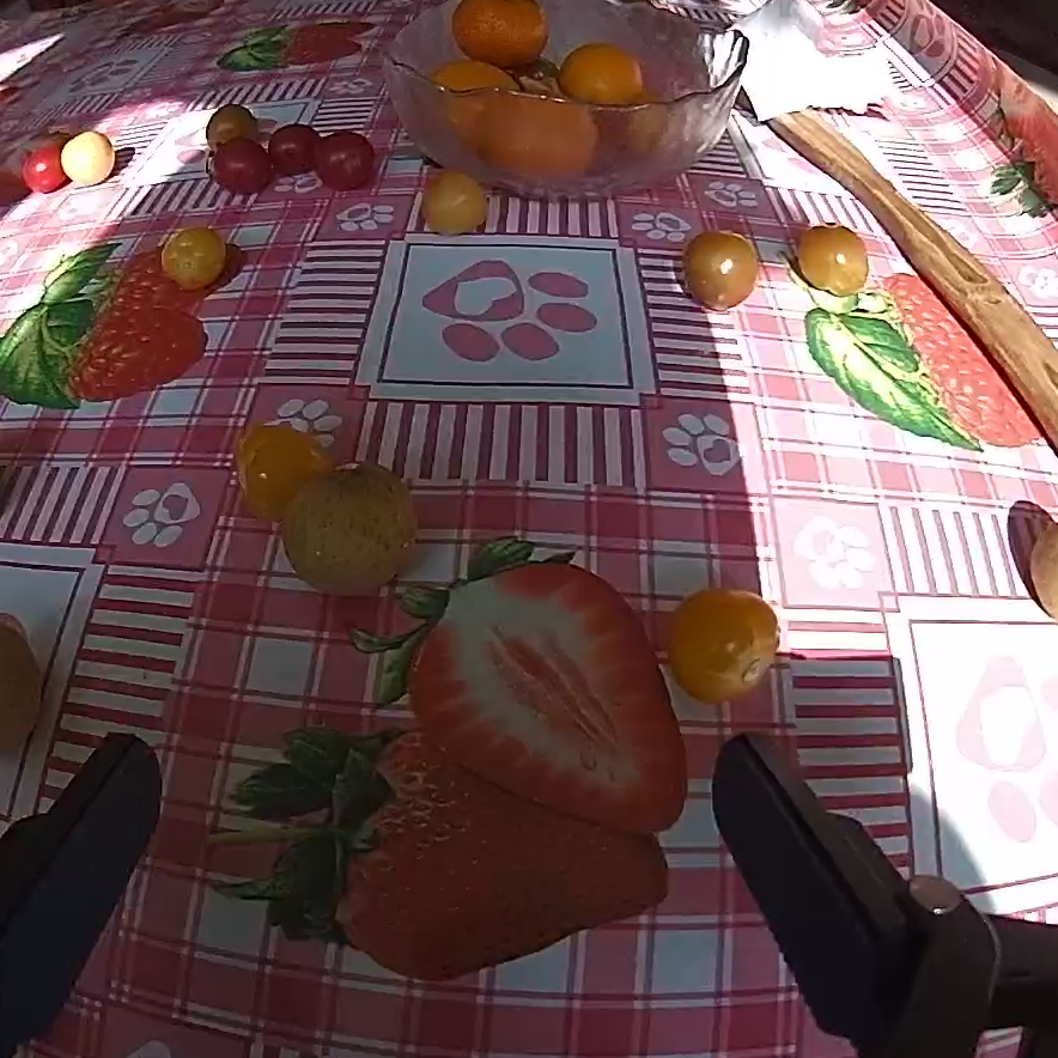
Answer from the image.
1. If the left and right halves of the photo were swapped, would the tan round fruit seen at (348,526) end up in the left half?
no
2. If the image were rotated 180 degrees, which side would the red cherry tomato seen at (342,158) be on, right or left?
right
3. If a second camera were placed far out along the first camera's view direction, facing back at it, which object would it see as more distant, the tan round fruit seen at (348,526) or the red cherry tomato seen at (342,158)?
the tan round fruit
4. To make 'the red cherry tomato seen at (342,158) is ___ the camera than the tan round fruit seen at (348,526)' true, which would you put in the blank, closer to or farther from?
farther from
